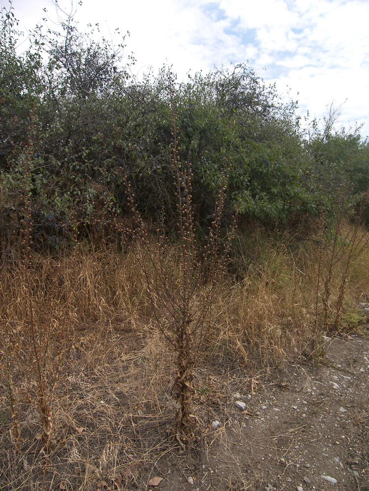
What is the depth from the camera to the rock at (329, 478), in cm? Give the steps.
Edges: (321, 475), (337, 482)
Actual span parallel to the image plane ≈ 10.0 cm
Apparent span = √((337 - 321)² + (482 - 475)²) = 17 px
Focal length ≈ 350 px
Distance = focal length × actual span / apparent span = 350 × 10.0 / 17 = 205.9 cm
